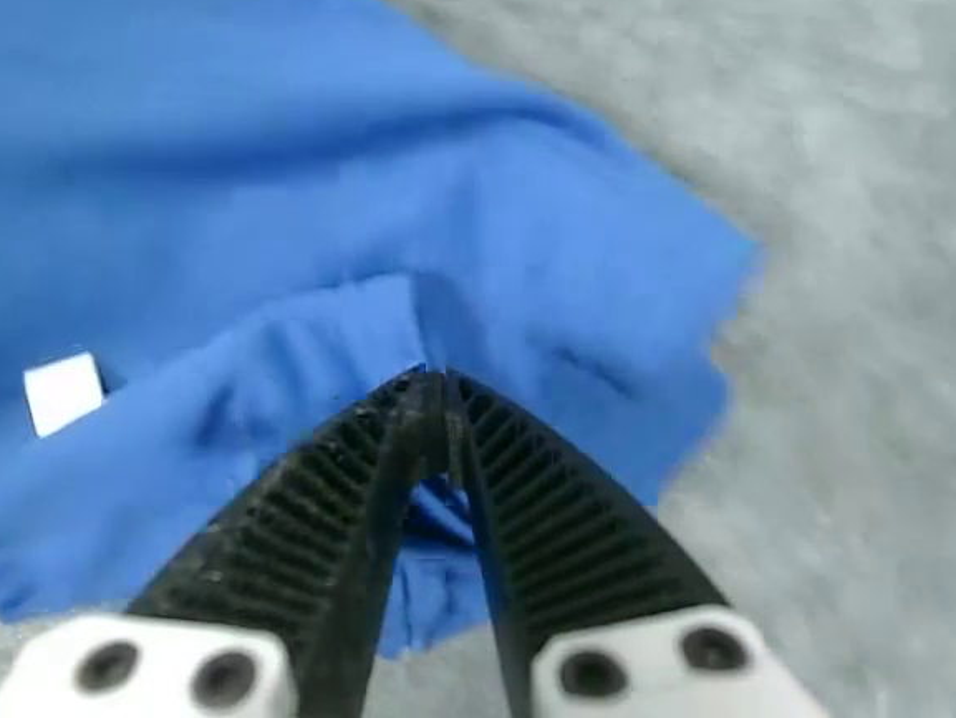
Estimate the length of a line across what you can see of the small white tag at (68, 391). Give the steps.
Real size ≈ 1.6 cm
Opposite edges: (28, 405), (100, 382)
Size in pixels = √((100 - 28)² + (405 - 382)²) = 76 px
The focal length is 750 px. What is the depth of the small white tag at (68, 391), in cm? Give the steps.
Depth = focal length · real size / size in pixels = 750 · 1.6 / 76 = 15.8 cm
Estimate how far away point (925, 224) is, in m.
0.176
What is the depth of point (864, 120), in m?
0.168
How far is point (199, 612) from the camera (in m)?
0.082
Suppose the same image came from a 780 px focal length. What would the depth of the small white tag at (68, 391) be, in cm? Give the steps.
Depth = focal length · real size / size in pixels = 780 · 1.6 / 76 = 16.4 cm
